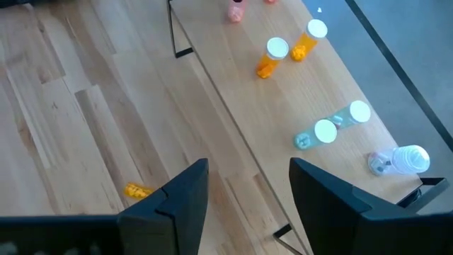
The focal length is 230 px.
Quick one: the white cap at (324, 127) or the pink white-capped bottle at (235, 10), which is farther out from the camera?
The pink white-capped bottle.
Measure the width of the white cap at (324, 127) from the image.
Roughly 2.5cm.
